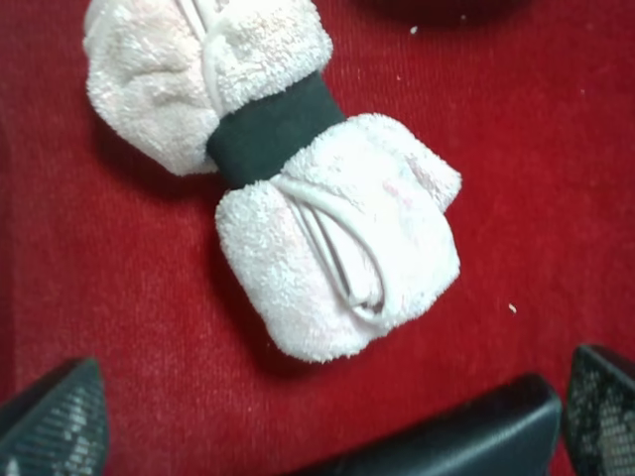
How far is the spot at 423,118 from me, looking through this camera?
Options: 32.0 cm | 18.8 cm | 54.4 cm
32.0 cm
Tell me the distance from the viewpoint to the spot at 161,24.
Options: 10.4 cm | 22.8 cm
22.8 cm
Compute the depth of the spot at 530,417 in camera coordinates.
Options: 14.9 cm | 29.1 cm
29.1 cm
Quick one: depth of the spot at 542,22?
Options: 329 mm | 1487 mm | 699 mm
329 mm
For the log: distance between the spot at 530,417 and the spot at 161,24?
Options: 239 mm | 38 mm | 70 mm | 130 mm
239 mm
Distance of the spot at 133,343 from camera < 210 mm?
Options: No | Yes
No
